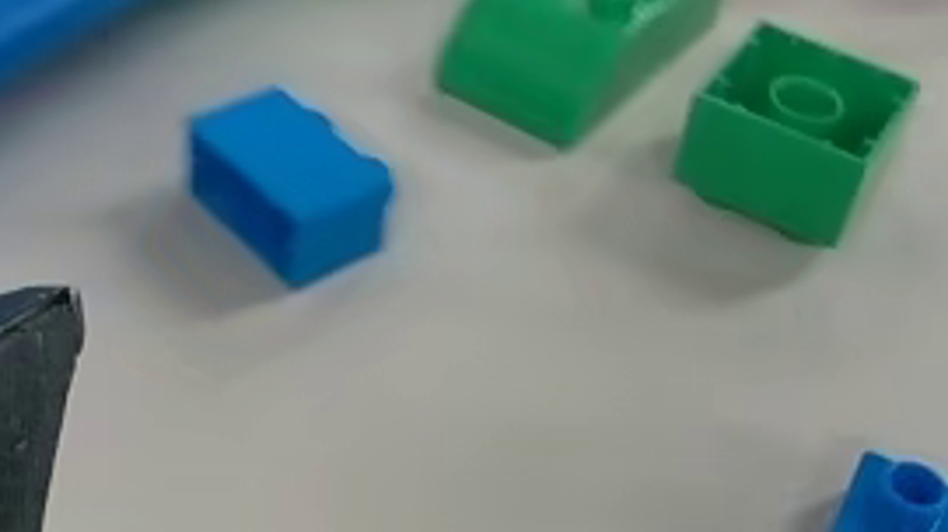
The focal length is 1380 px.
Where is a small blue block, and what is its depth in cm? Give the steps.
Position in the image: (299, 197)
Endpoints: (214, 109), (367, 253)
Apparent span = √((367 - 214)² + (253 - 109)²) = 210 px
Real span ≈ 3.6 cm
Distance = focal length × real span / apparent span = 1380 × 3.6 / 210 = 23.7 cm
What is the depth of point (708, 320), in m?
0.222
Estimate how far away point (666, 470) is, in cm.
19.6
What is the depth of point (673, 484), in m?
0.195
